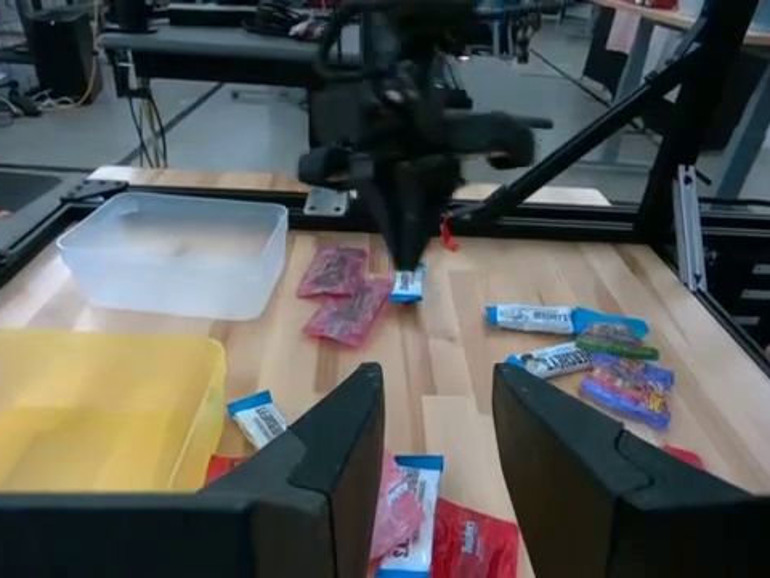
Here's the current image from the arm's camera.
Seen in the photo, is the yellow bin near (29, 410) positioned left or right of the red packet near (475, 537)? left
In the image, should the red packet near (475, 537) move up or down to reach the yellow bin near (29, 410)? up
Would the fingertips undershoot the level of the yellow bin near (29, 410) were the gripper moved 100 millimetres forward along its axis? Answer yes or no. yes
